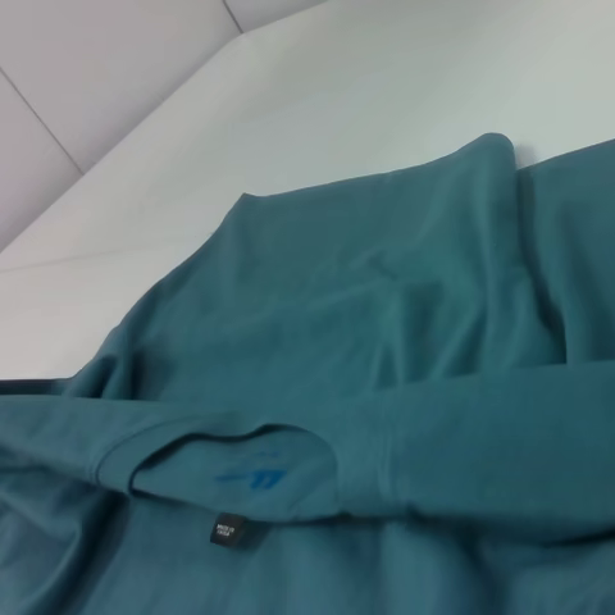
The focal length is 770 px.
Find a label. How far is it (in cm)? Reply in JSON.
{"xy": [228, 531], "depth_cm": 36.4}
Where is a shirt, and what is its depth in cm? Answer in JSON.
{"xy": [449, 320], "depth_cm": 42.0}
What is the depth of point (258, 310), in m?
0.535
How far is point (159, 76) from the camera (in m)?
1.176
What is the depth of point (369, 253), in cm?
51.8
